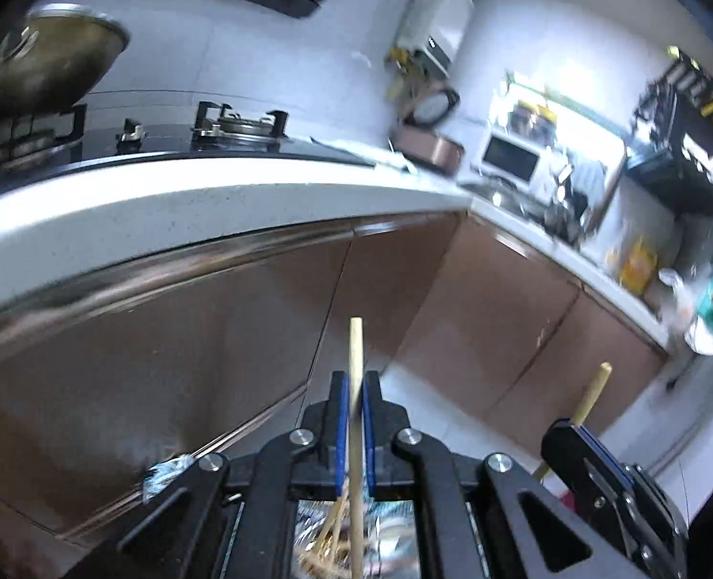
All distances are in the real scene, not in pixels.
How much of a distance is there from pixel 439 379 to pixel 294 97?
1126 millimetres

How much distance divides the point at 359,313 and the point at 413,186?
261 millimetres

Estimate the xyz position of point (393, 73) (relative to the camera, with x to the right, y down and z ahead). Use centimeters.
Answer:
(16.1, -94.4, 102.3)

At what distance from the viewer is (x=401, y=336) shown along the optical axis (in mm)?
1040

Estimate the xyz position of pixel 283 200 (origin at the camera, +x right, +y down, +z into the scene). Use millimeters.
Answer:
(-64, -79, 245)

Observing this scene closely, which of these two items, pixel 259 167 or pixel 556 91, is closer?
pixel 259 167

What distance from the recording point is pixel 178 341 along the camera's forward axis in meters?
0.229

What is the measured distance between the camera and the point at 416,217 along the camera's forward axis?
0.548 m

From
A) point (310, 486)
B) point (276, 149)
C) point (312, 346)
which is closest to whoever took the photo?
point (310, 486)

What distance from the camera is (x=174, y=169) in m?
0.197

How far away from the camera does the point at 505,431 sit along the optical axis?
952 millimetres

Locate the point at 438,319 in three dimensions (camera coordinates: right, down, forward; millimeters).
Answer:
(291, 105, 1012)

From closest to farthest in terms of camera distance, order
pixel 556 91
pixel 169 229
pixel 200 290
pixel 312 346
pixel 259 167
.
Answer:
1. pixel 169 229
2. pixel 200 290
3. pixel 259 167
4. pixel 312 346
5. pixel 556 91

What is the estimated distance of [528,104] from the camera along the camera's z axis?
99.7 cm

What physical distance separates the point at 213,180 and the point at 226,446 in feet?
1.301

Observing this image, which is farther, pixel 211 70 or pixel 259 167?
pixel 211 70

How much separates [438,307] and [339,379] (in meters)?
0.931

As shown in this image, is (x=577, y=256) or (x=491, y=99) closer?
(x=577, y=256)

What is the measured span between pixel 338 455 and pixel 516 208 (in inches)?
40.40

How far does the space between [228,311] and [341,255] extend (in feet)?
0.583

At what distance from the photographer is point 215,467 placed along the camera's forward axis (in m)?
0.062

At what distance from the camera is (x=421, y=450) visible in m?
0.073

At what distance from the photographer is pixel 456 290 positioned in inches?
37.26
